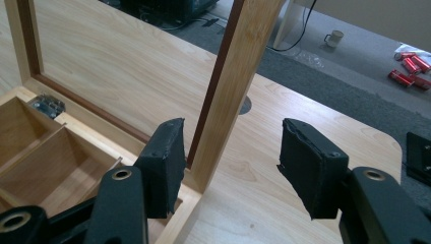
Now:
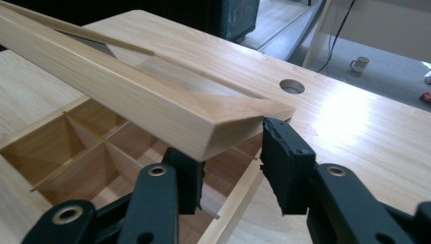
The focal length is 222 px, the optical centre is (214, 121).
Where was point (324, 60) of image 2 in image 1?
[298, 34]
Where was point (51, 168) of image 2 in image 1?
out of view
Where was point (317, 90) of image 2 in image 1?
[266, 108]
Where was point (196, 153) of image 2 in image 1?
moved
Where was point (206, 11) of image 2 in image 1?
out of view
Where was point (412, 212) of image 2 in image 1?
out of view
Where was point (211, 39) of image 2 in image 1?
[146, 29]
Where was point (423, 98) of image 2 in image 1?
[391, 75]
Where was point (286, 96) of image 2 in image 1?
hidden
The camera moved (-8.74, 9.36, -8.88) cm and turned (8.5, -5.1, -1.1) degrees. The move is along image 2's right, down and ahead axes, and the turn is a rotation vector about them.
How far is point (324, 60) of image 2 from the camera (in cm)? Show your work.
Match in image 1: (298, 34)
Lens distortion: small
Corrected for the turn = (298, 34) rotated by (-8.5, 5.1, 1.1) degrees = (318, 69)
Shift in y = 69 - 60 = 9 px, too small to triangulate
Estimated depth: about 184.7 cm
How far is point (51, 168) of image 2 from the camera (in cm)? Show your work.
Match in image 1: out of view, so can't triangulate
Estimated depth: about 26.4 cm
